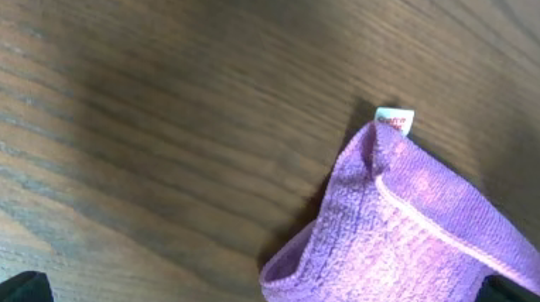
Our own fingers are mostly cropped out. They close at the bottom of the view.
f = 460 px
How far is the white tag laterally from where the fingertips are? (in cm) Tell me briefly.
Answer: I'd say 8.1 cm right.
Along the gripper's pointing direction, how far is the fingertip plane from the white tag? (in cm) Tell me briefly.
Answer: 17.8 cm more.
